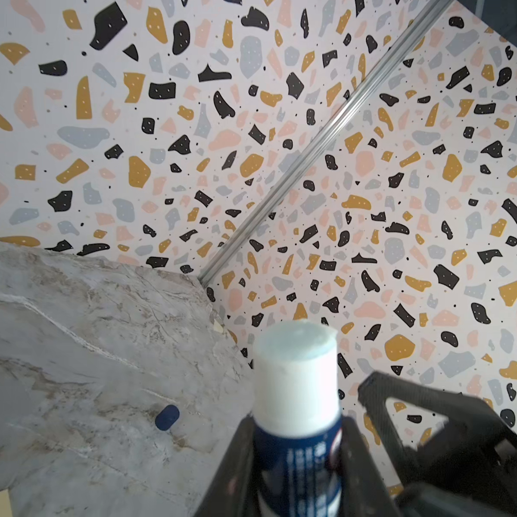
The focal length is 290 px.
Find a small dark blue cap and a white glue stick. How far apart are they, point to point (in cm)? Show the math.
Small dark blue cap: at (165, 418), depth ≈ 42.9 cm
White glue stick: at (297, 438), depth ≈ 6.8 cm
Offset across the image ≈ 26.0 cm
Depth offset = 42.9 - 6.8 = 36.1 cm
Distance = sqrt(offset across the image^2 + depth offset^2) = sqrt(26.0^2 + 36.1^2) = 44.5 cm
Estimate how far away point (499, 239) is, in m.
0.631
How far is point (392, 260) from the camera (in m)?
0.702
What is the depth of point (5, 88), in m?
0.360
